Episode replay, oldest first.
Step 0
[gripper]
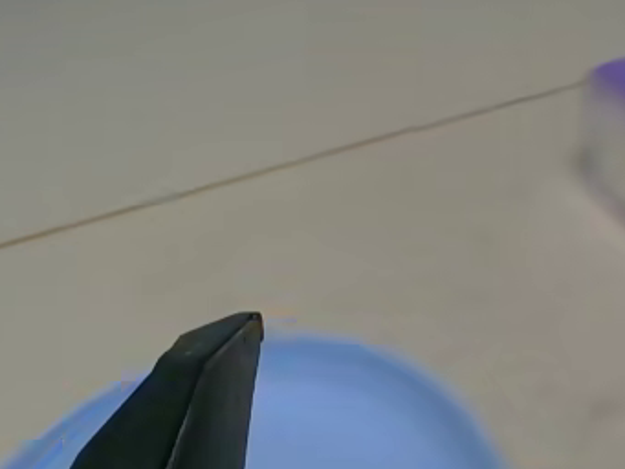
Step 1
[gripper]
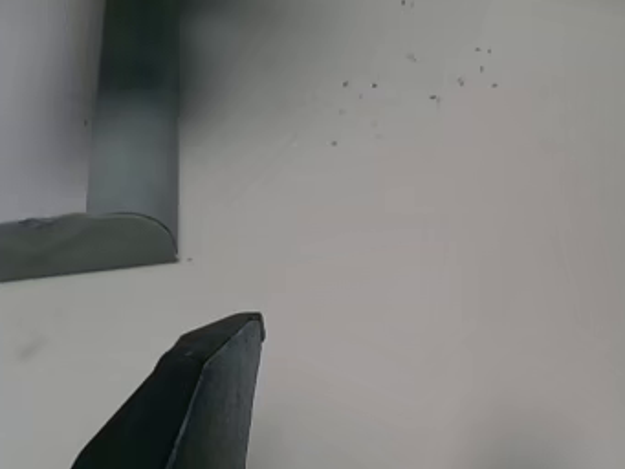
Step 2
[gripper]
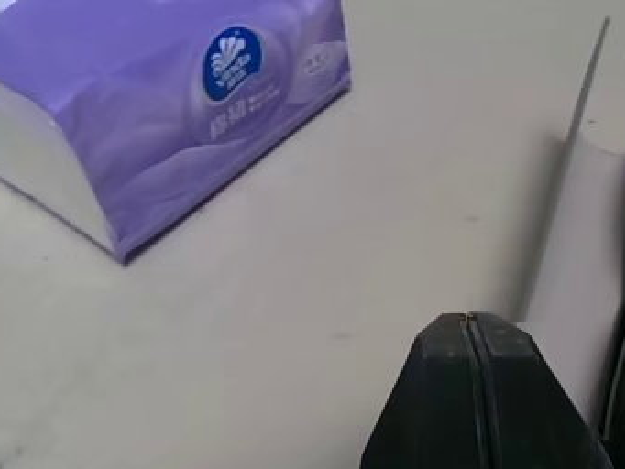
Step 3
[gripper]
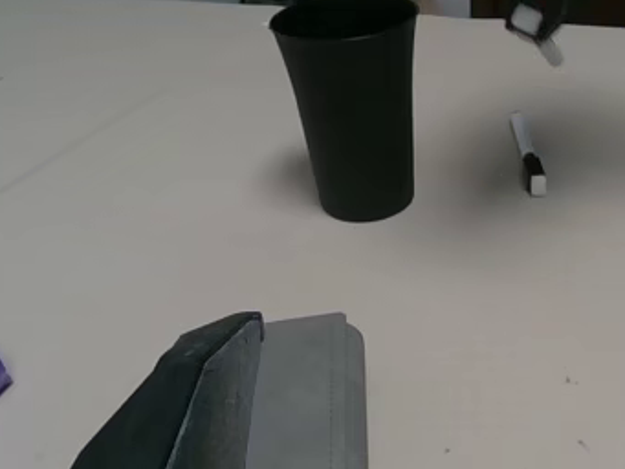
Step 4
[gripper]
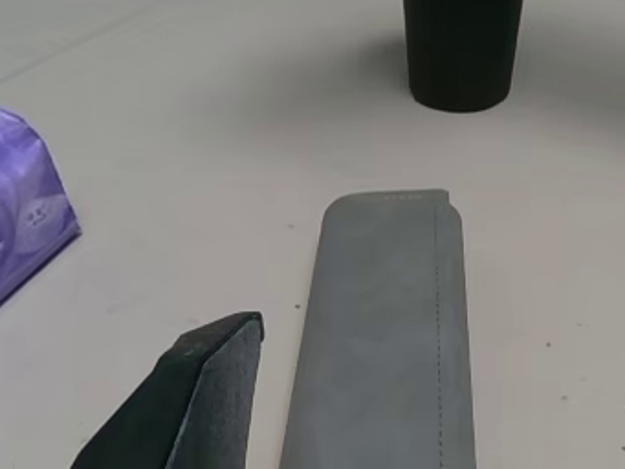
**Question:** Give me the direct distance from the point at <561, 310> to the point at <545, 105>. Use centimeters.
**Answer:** 17.2 cm

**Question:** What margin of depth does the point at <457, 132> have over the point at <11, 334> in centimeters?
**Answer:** 9.1 cm

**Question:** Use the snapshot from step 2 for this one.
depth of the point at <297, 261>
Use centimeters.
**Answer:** 24.0 cm

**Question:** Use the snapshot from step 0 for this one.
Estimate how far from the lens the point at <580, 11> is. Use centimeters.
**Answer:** 49.5 cm

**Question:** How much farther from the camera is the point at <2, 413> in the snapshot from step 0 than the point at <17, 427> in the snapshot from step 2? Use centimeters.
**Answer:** 12.2 cm

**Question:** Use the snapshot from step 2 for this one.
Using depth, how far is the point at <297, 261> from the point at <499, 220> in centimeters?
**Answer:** 6.9 cm

